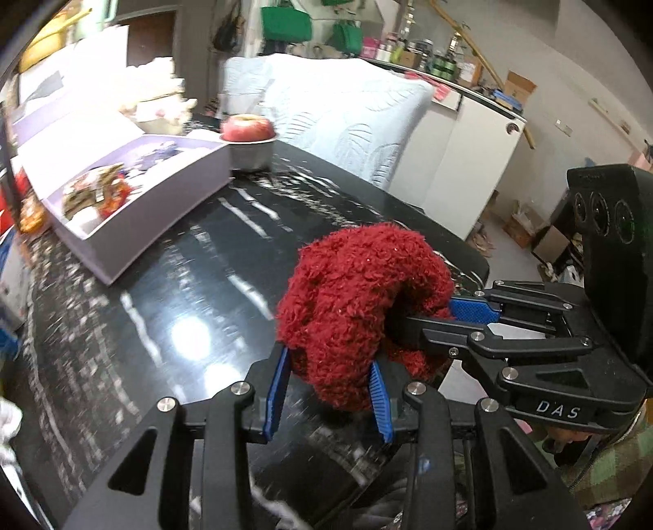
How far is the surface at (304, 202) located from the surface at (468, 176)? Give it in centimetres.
140.7 centimetres.
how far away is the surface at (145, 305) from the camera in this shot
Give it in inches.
6.8 inches.
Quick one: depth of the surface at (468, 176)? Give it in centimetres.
126.1 centimetres.
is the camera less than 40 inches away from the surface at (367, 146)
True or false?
True.
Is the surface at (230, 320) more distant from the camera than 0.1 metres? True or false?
True.
